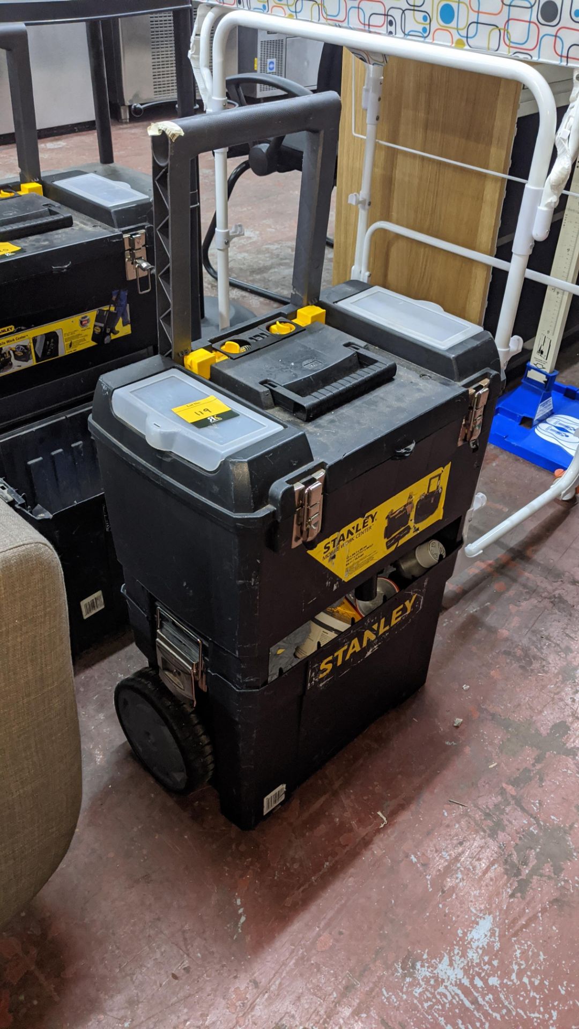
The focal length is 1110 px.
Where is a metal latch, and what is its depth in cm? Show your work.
Pixel: (178, 656)
Endpoints: (160, 607), (194, 705)
Size in pixels = √((194 − 160)² + (705 − 607)²) = 104 px
Real size ≈ 12.2 cm
Distance from the camera = focal length × real size ÷ size in pixels = 1110 × 12.2 ÷ 104 = 130.2 cm
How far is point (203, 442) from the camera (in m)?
1.133
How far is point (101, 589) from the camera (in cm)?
160.1
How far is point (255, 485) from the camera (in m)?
1.112
